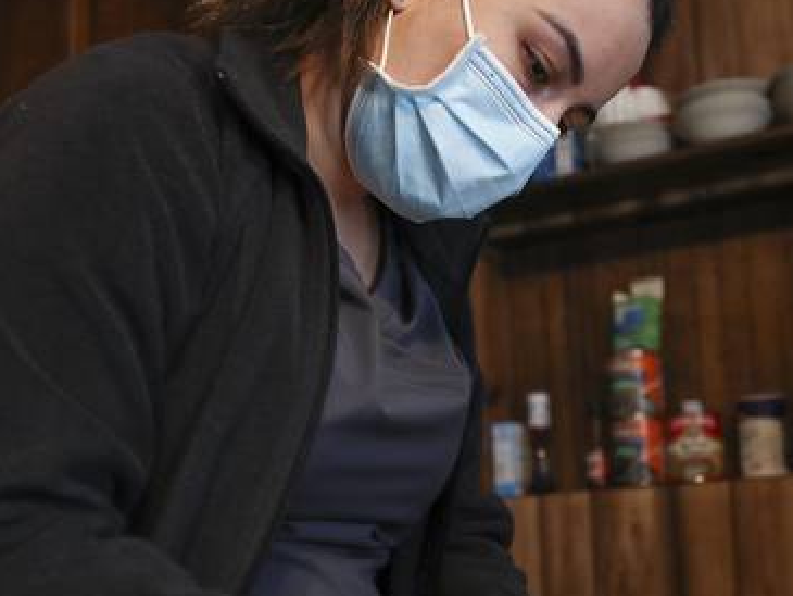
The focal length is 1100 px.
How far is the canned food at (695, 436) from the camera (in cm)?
223.0
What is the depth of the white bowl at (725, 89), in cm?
222.7
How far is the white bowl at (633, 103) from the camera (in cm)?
234.8
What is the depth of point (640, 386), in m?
2.322
